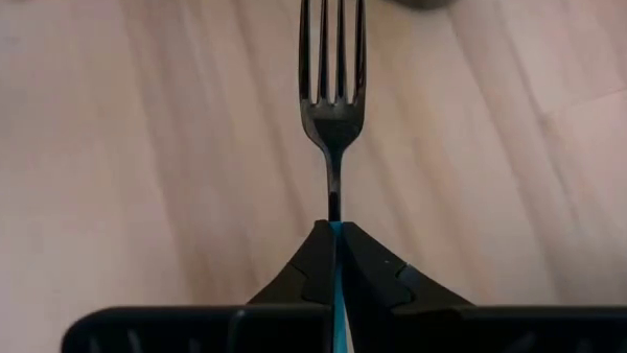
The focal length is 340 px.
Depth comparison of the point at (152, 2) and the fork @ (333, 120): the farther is the point at (152, 2).
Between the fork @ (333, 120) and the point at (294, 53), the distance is 54 millimeters.
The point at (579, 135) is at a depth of 149 millimeters.
